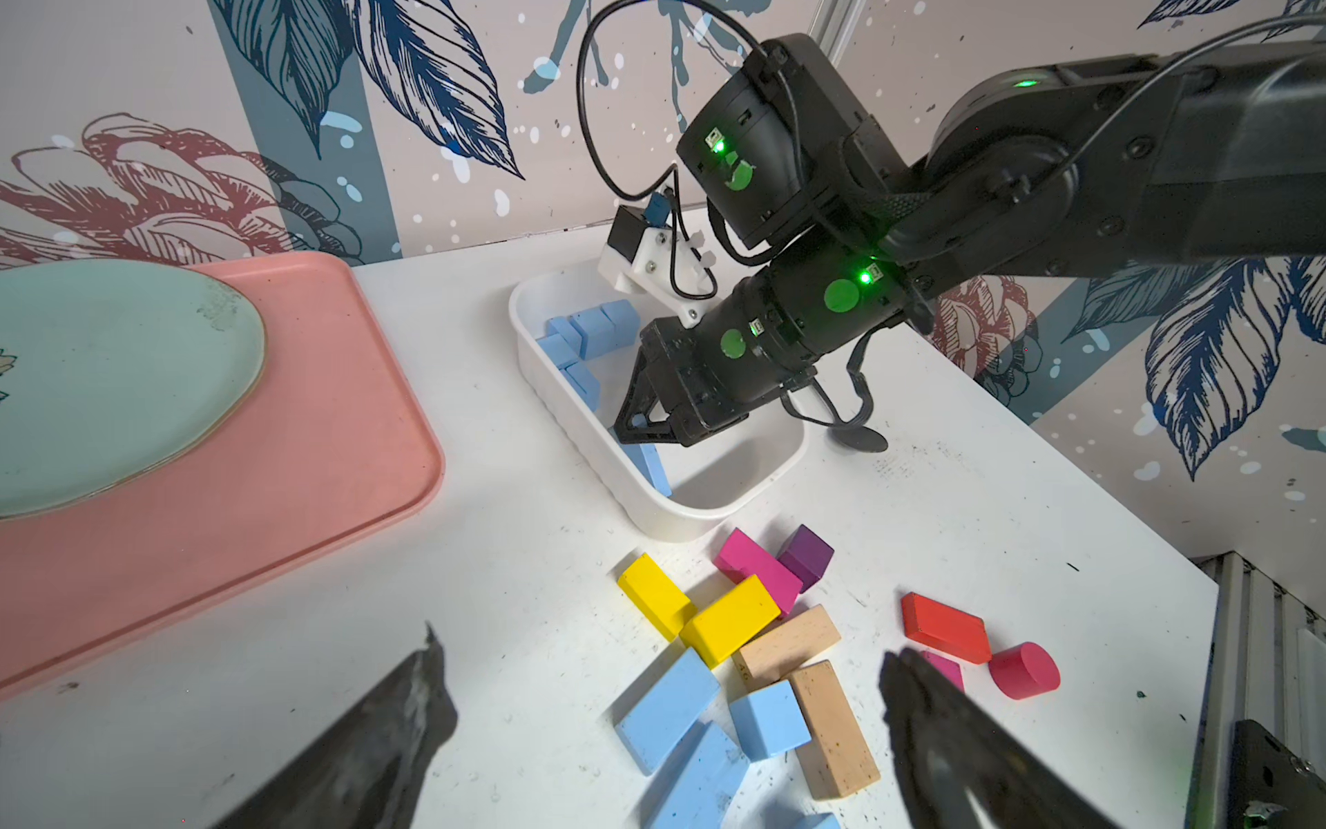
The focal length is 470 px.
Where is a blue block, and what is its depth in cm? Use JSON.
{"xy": [656, 723], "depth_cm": 25.9}
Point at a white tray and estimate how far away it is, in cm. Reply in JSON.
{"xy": [729, 468], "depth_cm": 40.1}
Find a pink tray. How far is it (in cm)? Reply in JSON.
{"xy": [320, 464], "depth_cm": 31.0}
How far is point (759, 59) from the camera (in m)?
0.190
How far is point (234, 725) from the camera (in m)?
0.226
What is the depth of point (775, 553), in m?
0.365
